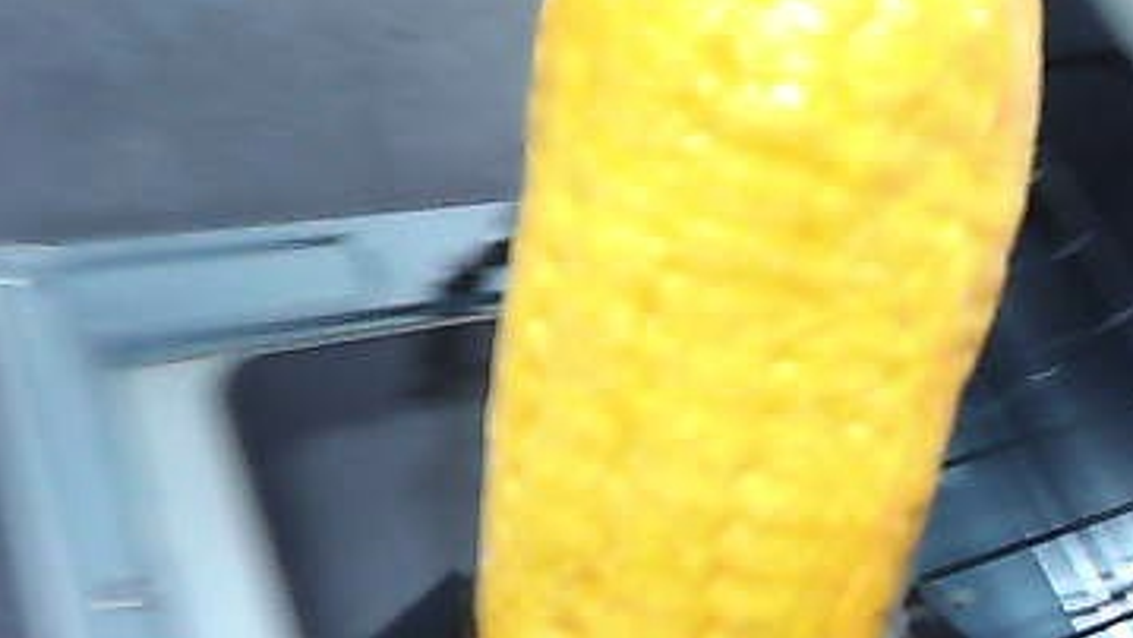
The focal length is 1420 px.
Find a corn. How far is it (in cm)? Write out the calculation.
Pixel: (749, 405)
Edge pixels: (486, 417), (936, 477)
Span in pixels = sqrt((936 - 486)^2 + (477 - 417)^2) = 454 px
Actual span ≈ 3.4 cm
Depth = focal length * actual span / span in pixels = 1420 * 3.4 / 454 = 10.6 cm
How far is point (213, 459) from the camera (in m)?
0.30
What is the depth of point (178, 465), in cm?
30.0
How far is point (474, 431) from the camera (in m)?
0.38
